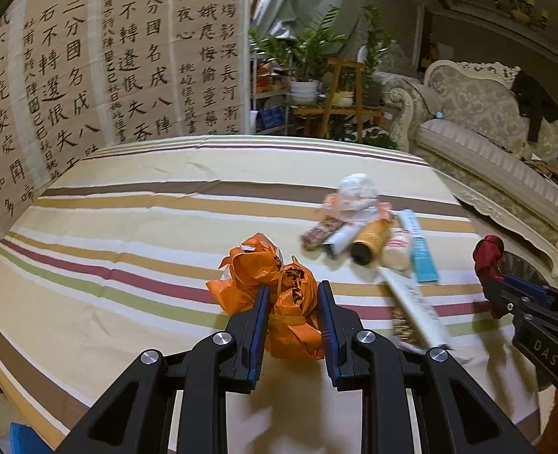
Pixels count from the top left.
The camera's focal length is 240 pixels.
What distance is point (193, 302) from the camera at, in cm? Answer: ~17 cm
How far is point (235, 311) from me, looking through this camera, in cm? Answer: ~12 cm
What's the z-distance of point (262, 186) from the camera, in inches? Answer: ~12 in
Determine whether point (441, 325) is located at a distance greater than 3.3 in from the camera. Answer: yes
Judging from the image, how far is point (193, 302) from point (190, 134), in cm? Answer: ~92 cm
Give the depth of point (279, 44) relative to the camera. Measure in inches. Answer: ~39 in
